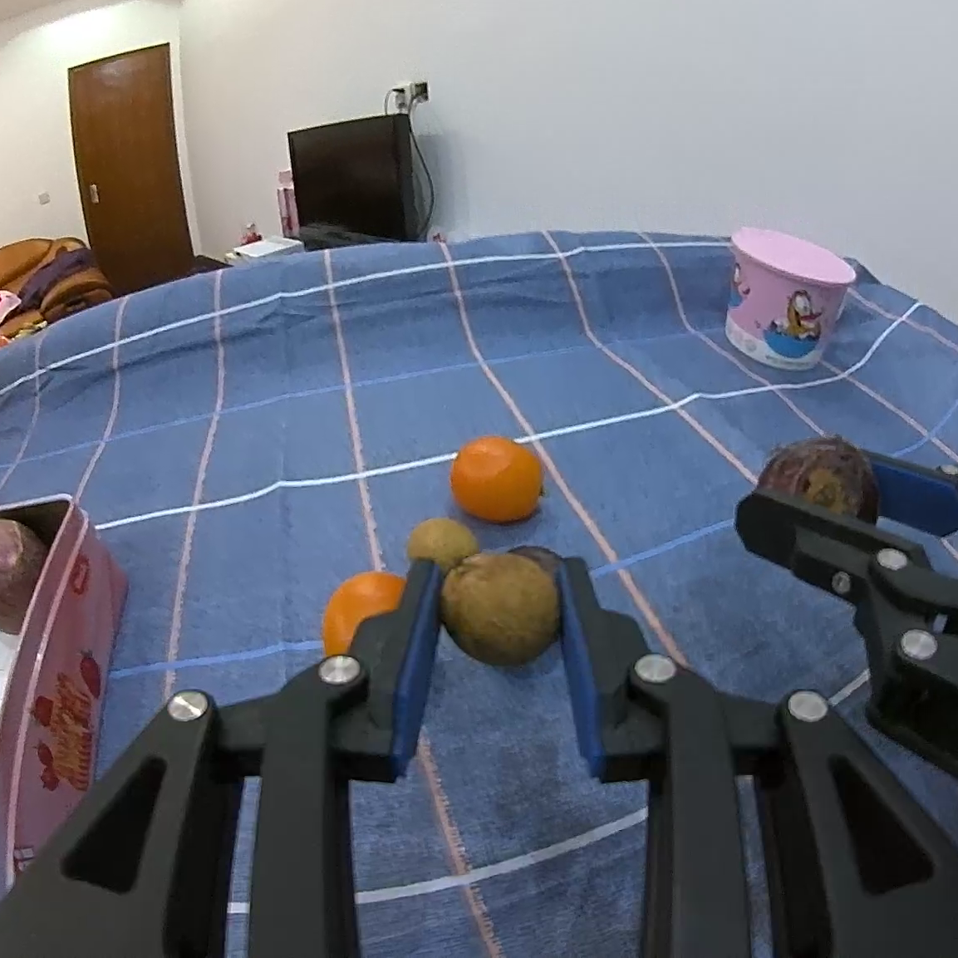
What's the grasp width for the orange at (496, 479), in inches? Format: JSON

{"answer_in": 1.5}

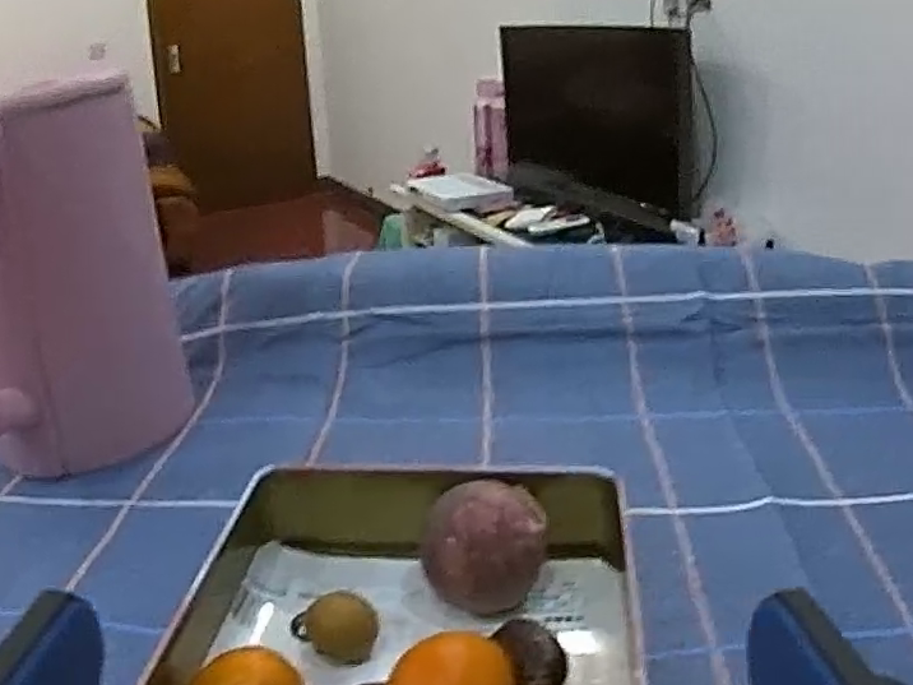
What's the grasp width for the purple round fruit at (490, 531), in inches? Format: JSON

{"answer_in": 1.8}

